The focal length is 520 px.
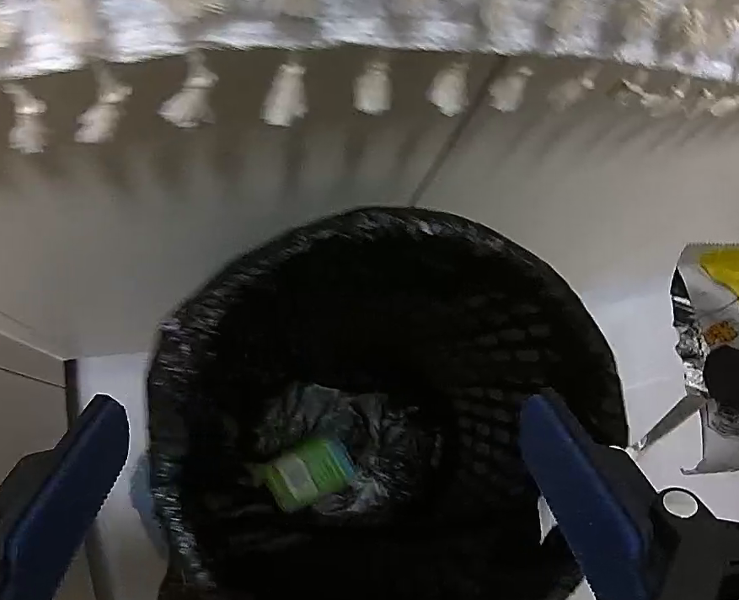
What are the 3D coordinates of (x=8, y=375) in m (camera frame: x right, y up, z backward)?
(-0.431, -0.099, -0.512)

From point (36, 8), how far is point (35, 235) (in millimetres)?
240

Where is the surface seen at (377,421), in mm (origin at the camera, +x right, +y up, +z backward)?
(9, -120, -504)

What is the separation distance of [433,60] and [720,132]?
309 mm

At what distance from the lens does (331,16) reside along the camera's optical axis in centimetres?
13.8

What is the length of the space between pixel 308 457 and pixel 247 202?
0.24 meters

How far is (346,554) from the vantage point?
383 millimetres

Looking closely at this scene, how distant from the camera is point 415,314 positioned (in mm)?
404

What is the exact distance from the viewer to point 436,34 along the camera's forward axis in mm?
152

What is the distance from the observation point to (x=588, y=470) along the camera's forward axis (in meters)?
0.09

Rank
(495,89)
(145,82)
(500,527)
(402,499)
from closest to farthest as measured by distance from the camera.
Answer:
(145,82) < (495,89) < (500,527) < (402,499)

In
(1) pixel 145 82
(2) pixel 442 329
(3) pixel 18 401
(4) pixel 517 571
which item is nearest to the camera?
(1) pixel 145 82

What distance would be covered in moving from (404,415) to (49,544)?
45.6 cm

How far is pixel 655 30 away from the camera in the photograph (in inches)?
6.43

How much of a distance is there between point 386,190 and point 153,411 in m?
0.20

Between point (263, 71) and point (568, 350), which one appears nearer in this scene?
point (263, 71)

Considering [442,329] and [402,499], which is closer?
[442,329]

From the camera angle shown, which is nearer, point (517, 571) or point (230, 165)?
point (230, 165)

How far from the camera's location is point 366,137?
27.3cm

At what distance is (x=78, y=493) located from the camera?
8.1 cm

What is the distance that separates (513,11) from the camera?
5.79 inches

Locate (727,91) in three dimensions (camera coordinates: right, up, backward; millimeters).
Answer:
(196, 106, -213)

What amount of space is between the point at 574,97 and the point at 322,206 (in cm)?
19.2
